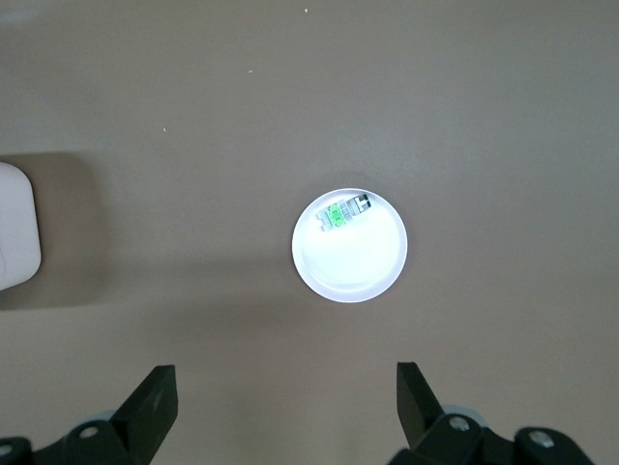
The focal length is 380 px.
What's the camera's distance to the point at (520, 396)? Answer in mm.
635 millimeters
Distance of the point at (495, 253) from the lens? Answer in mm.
613 millimeters
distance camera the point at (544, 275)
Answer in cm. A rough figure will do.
61 centimeters
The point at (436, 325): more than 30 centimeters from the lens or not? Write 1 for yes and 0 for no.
1
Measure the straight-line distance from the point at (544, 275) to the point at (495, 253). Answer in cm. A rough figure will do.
9 centimeters
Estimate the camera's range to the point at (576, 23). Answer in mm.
576 millimeters
